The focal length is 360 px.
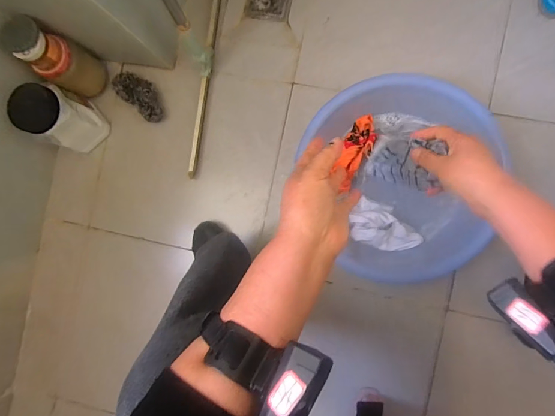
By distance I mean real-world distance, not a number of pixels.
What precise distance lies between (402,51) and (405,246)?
409mm

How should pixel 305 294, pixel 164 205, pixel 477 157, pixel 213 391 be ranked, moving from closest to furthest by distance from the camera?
pixel 213 391 → pixel 305 294 → pixel 477 157 → pixel 164 205

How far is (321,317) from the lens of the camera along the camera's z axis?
75.0cm

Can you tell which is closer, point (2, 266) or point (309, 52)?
point (309, 52)

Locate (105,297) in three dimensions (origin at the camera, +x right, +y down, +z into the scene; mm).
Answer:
(-387, 202, 839)

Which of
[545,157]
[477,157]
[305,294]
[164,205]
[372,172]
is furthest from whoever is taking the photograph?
[164,205]

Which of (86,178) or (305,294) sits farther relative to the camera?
(86,178)

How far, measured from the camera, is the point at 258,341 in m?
0.277

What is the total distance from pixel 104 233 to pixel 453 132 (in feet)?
2.464

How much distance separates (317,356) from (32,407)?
94.0cm

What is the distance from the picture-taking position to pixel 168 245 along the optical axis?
0.807 metres

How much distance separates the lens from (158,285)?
0.803 m

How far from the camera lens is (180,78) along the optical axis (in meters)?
0.820

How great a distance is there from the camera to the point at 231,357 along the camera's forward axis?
26.6 cm

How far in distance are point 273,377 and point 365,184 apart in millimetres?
528

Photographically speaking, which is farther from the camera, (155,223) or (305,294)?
(155,223)

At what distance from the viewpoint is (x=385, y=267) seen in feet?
2.459

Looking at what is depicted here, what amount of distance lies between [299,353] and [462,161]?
0.880 ft

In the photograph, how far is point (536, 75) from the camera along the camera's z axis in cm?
68.7

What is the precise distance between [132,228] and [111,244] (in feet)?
0.191

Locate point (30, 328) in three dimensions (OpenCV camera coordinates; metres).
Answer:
(-0.563, 0.276, 0.856)

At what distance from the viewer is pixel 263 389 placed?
0.268 metres

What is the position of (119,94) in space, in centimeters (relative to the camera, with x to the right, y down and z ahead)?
(-34.8, -25.0, 81.6)
